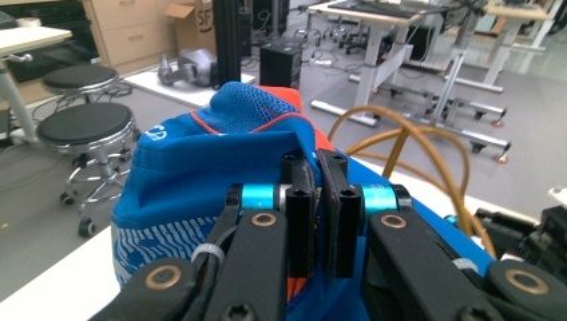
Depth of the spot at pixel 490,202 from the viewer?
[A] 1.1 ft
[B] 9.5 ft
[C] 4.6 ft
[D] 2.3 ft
[C]
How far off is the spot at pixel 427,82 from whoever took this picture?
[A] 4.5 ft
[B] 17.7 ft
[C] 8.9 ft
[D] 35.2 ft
[C]
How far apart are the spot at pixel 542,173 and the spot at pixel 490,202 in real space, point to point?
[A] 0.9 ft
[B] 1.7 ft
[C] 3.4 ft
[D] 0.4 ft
[B]
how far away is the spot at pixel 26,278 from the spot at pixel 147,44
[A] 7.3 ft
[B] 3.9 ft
[A]
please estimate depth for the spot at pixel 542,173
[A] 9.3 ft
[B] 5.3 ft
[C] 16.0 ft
[B]
